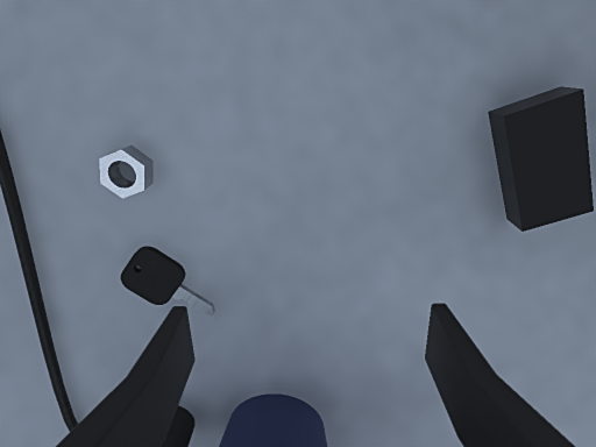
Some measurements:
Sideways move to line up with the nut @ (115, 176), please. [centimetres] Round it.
9 cm to the left
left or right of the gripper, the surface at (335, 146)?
Right
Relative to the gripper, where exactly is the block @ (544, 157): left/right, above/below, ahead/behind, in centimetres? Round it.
9 cm to the right / 4 cm up / 6 cm forward
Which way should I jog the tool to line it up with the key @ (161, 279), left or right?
Left
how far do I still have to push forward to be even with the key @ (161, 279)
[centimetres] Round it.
Roughly 8 cm
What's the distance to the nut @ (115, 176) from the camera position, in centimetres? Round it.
Roughly 17 cm
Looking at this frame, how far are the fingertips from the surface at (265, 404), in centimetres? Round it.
Roughly 13 cm
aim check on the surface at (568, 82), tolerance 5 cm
Nope
